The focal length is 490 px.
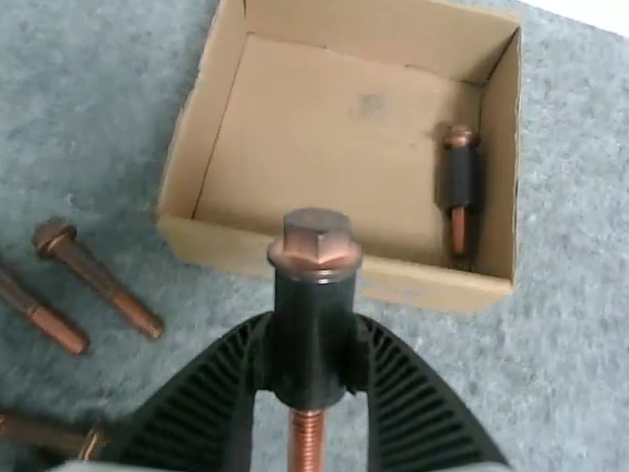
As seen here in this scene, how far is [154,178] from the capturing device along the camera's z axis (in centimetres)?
26.7

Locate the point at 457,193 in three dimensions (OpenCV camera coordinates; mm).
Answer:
(75, -22, 257)

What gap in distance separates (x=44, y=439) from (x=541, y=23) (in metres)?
0.37

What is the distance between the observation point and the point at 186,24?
0.999 ft

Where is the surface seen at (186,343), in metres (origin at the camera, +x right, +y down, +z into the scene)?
(-0.061, 0.051, 0.238)

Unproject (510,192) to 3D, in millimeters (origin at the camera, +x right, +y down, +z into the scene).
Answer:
(92, -20, 227)

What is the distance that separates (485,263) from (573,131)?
0.402ft

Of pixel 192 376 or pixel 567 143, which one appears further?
pixel 567 143

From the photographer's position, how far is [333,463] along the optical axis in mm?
224

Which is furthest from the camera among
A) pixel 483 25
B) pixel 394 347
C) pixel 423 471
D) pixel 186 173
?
pixel 483 25

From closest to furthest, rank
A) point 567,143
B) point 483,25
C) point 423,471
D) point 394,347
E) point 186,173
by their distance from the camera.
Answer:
point 423,471, point 394,347, point 186,173, point 483,25, point 567,143

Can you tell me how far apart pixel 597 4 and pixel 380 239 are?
226mm

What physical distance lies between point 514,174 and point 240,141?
5.74 inches

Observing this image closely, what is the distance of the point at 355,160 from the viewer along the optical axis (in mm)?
277

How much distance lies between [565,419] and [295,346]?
7.60 inches

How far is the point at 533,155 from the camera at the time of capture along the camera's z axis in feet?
0.95

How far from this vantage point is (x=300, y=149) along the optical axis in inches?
10.94

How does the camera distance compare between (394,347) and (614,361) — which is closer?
(394,347)

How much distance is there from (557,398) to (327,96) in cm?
20.5

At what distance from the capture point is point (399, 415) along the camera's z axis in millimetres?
90

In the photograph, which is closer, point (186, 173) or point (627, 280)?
point (186, 173)

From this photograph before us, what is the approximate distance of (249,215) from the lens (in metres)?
0.26

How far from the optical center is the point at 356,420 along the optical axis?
231mm
